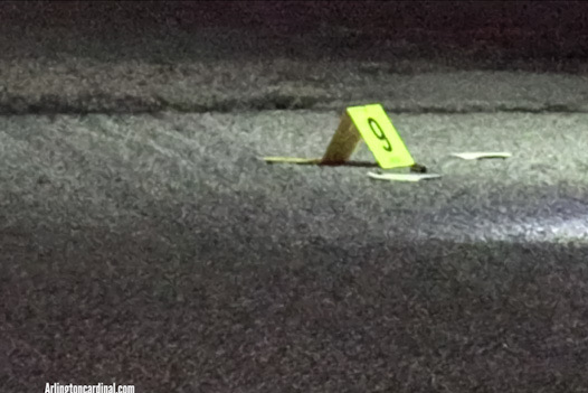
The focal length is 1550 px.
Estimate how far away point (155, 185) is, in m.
2.965
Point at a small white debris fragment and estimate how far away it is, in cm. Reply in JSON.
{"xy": [482, 155], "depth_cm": 320.4}
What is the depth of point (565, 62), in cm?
370.1
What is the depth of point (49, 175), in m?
3.006
